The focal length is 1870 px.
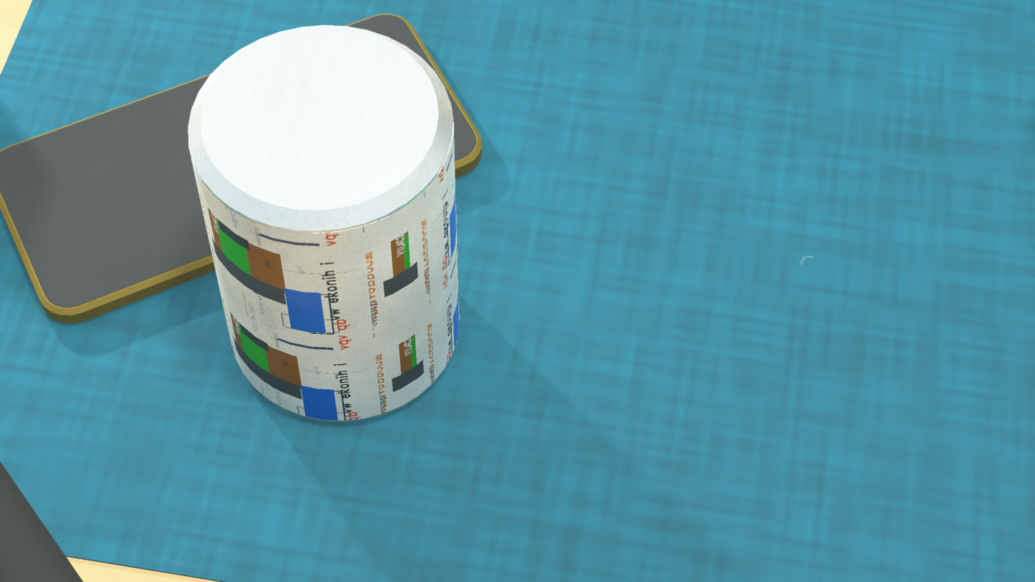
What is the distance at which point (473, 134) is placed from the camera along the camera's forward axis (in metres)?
0.647

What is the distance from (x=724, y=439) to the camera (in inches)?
23.22

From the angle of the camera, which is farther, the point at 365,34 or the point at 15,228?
the point at 15,228

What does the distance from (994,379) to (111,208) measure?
0.296m

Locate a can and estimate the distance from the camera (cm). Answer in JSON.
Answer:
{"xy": [331, 218], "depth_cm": 50.3}

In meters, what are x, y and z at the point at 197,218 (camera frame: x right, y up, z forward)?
(-0.107, 0.024, 0.626)

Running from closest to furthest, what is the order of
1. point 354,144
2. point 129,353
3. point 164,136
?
1. point 354,144
2. point 129,353
3. point 164,136

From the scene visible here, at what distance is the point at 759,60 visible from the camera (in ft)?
2.226

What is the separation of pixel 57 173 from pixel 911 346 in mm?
292

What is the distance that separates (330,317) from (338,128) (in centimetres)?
5.6

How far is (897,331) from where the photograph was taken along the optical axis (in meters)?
0.613

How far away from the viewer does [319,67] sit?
530 mm

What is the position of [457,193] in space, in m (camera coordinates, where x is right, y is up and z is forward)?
(-0.020, 0.034, 0.643)

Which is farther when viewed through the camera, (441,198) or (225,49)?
(225,49)

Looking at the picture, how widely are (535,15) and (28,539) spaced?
318mm

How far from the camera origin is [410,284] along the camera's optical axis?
0.540 metres

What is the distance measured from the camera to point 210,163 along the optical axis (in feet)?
1.677

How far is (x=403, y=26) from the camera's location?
0.675m
